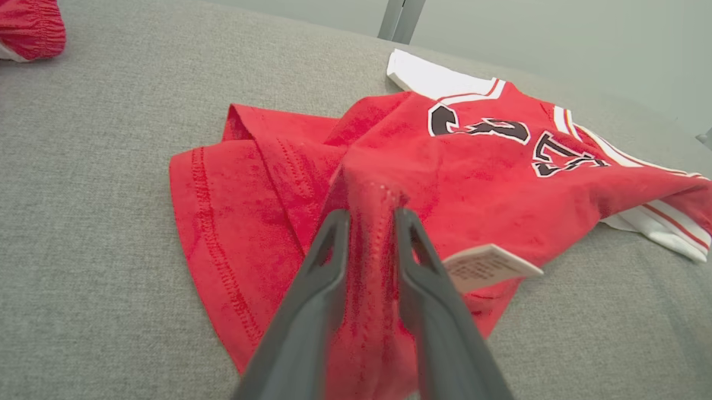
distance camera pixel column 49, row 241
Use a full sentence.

Looking through the camera, pixel column 49, row 241 is about 168 millimetres away.

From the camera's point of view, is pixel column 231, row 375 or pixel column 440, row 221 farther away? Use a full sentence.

Of pixel column 440, row 221 and pixel column 231, row 375, the one farther from the camera is pixel column 440, row 221.

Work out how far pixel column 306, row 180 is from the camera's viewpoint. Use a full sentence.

In this image, the depth of pixel column 306, row 180 is roughly 202 millimetres.

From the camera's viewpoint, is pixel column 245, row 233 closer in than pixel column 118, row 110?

yep

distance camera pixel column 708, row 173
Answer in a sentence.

The distance from the camera to pixel column 708, row 173 comes out to 459 millimetres.

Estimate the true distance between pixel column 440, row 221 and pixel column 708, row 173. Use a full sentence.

Between pixel column 440, row 221 and pixel column 708, row 173, the distance is 488 millimetres.

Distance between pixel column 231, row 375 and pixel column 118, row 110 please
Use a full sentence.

The vector from pixel column 231, row 375 to pixel column 118, row 110 has a length of 179 millimetres.

